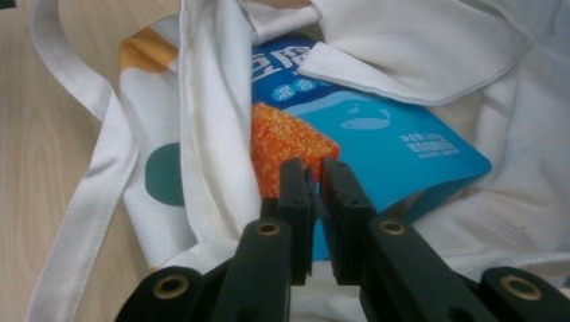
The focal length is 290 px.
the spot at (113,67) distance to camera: 32cm.
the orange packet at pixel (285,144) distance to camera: 16cm.
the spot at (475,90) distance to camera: 18cm.
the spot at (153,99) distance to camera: 20cm.
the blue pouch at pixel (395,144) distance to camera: 15cm.
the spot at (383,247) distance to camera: 6cm.
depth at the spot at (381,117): 17cm.
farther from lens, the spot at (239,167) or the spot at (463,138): The spot at (463,138).
